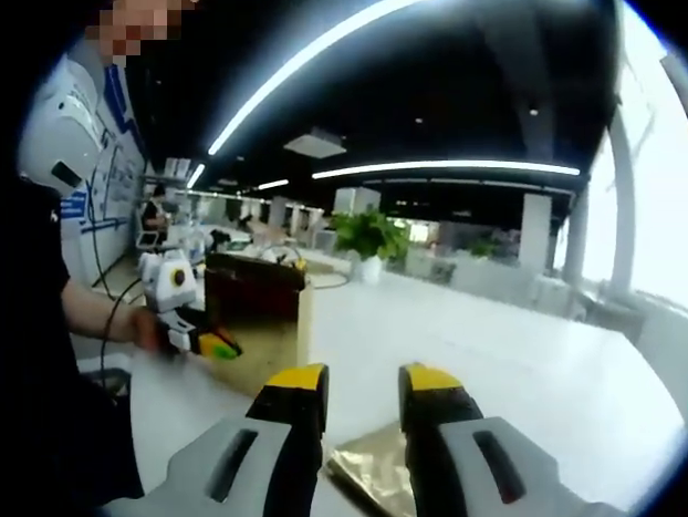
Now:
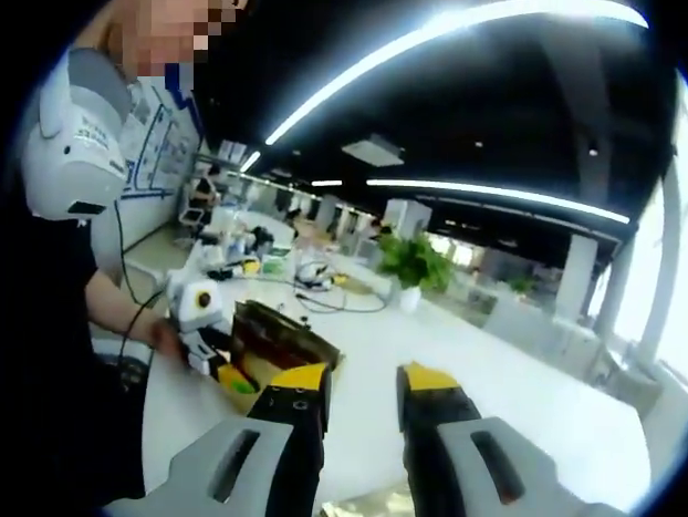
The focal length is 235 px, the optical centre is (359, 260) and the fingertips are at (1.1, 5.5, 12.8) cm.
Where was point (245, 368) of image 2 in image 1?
[225, 334]
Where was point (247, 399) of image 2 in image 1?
[231, 366]
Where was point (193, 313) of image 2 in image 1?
[169, 292]
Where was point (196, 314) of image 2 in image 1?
[172, 293]
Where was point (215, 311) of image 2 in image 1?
[189, 290]
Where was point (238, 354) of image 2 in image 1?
[216, 324]
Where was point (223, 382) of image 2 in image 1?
[205, 351]
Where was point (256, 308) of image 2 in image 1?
[227, 258]
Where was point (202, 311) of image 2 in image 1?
[178, 289]
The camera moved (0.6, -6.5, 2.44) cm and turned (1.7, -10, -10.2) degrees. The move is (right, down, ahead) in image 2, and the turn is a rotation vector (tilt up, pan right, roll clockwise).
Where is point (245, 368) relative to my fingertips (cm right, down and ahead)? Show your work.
In image 1: (225, 334)
Lens distortion: too large to triangulate
Estimated depth ≈ 22.1 cm
Right of the camera ≈ -12.9 cm
Down from the camera ≈ 12.1 cm
From the fingertips = (right, down, depth) − fingertips = (-12.9, 12.1, 22.1) − (1.1, 5.5, 12.8) = (-14.0, 6.6, 9.3) cm
Between the fingers? no
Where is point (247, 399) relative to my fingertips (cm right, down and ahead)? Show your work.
In image 1: (231, 366)
Lens distortion: too large to triangulate
Estimated depth ≈ 22.6 cm
Right of the camera ≈ -13.7 cm
Down from the camera ≈ 16.9 cm
From the fingertips = (right, down, depth) − fingertips = (-13.7, 16.9, 22.6) − (1.1, 5.5, 12.8) = (-14.8, 11.4, 9.8) cm
Between the fingers? no
